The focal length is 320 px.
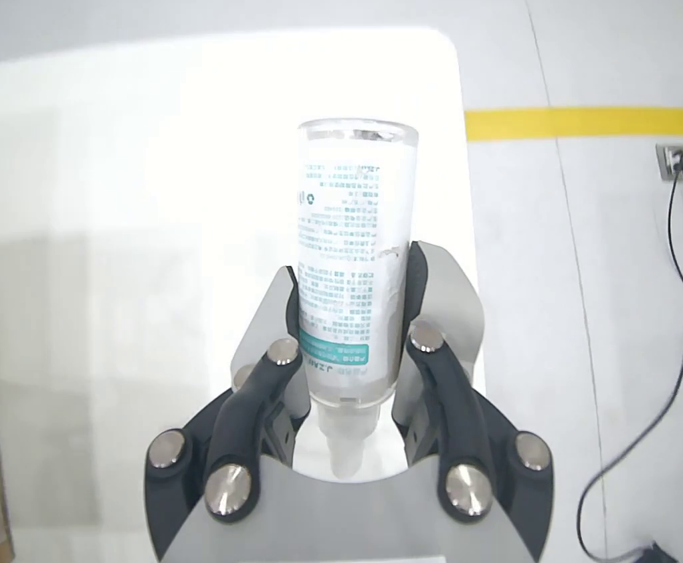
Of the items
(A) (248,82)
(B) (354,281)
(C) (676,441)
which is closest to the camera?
(B) (354,281)

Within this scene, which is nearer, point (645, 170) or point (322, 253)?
point (322, 253)

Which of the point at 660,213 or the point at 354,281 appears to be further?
the point at 660,213

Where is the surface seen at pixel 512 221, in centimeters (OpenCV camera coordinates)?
(45.5, -14.9, 81.6)

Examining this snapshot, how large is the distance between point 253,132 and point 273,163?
28mm

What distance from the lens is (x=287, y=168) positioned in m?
0.24

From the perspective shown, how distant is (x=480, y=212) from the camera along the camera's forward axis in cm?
82.1

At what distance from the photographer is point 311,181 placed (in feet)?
0.33

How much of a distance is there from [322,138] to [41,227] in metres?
0.27

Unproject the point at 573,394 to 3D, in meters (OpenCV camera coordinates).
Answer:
(0.586, 0.295, 0.779)

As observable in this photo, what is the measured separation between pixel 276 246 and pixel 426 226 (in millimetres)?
114

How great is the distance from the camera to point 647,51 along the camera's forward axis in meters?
0.85

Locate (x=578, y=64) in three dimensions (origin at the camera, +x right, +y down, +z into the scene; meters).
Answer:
(0.736, -0.667, 0.854)

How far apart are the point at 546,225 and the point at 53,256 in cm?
96.2

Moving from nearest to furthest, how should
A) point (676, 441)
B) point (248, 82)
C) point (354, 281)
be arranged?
point (354, 281)
point (248, 82)
point (676, 441)

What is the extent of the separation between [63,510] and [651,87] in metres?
1.54

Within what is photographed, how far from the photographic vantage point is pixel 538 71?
0.86 metres

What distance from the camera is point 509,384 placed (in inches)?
31.06

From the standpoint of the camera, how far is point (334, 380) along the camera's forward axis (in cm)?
11.3

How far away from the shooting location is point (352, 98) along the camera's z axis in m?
0.23

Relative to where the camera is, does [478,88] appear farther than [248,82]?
Yes

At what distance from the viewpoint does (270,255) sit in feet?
0.80

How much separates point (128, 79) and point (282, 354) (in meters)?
0.28
